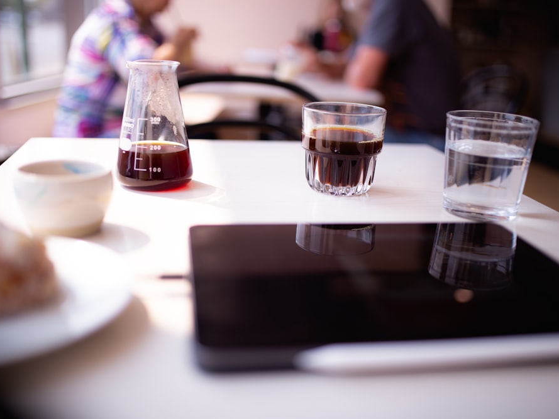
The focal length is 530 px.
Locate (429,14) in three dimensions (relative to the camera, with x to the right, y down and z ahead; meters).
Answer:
(0.67, -0.87, 2.34)

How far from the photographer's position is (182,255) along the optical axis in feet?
1.84

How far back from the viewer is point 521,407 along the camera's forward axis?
0.35m

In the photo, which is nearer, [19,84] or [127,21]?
[127,21]

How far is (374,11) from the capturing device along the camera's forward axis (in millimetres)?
2368

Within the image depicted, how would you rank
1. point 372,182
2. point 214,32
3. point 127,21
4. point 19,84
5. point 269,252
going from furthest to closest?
1. point 214,32
2. point 19,84
3. point 127,21
4. point 372,182
5. point 269,252

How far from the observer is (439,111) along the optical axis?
2.36m

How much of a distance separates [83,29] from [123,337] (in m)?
1.76

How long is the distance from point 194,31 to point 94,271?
2093 mm

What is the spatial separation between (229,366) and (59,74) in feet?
12.9

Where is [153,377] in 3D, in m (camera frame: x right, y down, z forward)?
(-0.09, 0.11, 0.36)

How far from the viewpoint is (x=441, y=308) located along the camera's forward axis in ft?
1.41

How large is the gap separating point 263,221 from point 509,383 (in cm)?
36

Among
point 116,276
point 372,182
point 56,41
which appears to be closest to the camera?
point 116,276

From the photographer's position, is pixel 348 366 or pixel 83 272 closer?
pixel 348 366

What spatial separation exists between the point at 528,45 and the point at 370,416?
20.0 ft

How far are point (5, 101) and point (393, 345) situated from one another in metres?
2.87

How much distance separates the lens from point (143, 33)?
232cm

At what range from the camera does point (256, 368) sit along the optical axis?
0.36m

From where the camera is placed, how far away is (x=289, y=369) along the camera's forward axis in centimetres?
37

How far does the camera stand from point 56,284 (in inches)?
16.4

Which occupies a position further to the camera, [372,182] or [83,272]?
[372,182]

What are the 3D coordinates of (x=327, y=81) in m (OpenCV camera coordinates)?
(0.27, -0.71, 2.91)
